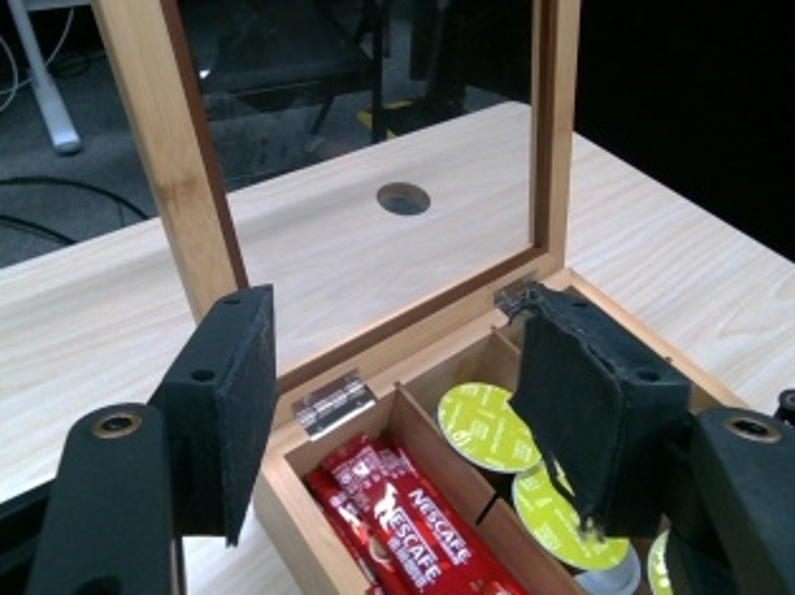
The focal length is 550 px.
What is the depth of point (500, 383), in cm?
31.4
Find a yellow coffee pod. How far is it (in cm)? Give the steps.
Pixel: (487, 431)
Opposite edges: (462, 386), (509, 472)
Size in the image = √((509 − 462)² + (472 − 386)²) = 98 px
Physical size ≈ 4.9 cm
Depth = focal length × physical size / size in the image = 550 × 4.9 / 98 = 27.5 cm
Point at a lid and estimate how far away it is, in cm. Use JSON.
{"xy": [370, 264], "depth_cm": 26.3}
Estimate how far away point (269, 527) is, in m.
0.281
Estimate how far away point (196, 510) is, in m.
0.078
